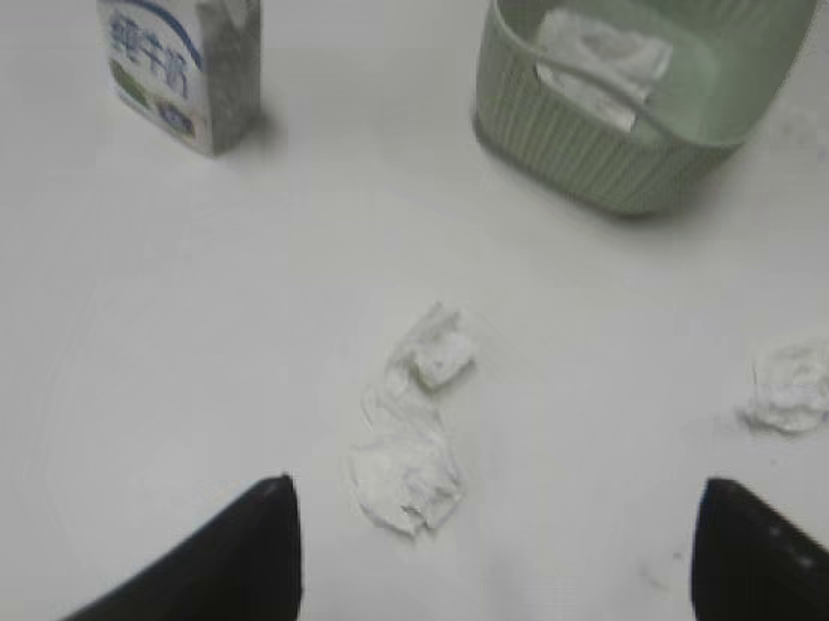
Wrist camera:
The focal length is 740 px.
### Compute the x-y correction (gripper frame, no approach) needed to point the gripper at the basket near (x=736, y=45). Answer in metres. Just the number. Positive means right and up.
[0.155, 0.081]

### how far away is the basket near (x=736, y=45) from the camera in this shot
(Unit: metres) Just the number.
0.474

